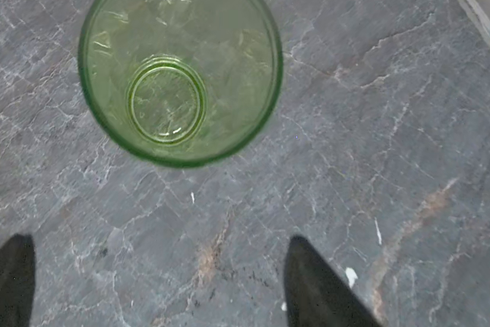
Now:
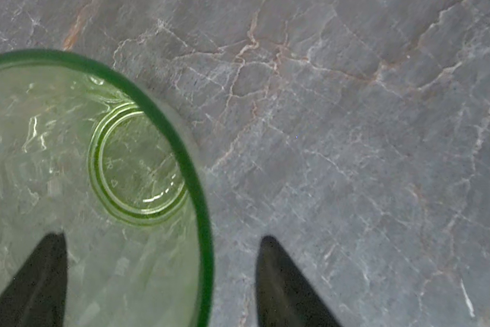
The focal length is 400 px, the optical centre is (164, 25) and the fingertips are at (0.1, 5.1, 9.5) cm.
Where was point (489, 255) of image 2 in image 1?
[394, 204]
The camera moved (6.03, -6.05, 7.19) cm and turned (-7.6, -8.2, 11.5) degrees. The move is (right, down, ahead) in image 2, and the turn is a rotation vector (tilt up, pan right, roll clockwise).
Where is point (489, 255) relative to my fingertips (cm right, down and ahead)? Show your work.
In image 1: (394, 204)
Lens distortion: small
Corrected for the turn = (394, 204) rotated by (7.6, 8.2, -11.5) degrees = (494, 102)
Parallax in y = 102 - 255 = -153 px
Pixels from centre = 102 - 25 = 77 px
Depth = (focal length × move down - pixels from centre × move ahead) / parallax = (400 × (-6.05) - 77 × 7.19) / (-153) = (-2420 - 553.63) / (-153) = -2973.63 / (-153) = 19.4 cm
Right of the camera ≈ 15.8 cm
Down from the camera ≈ 10.4 cm
Offset = (right, down, depth) - fingertips = (15.8, 10.4, 19.4) - (0.1, 5.1, 9.5) = (15.7, 5.3, 9.9) cm
Between the fingers? no
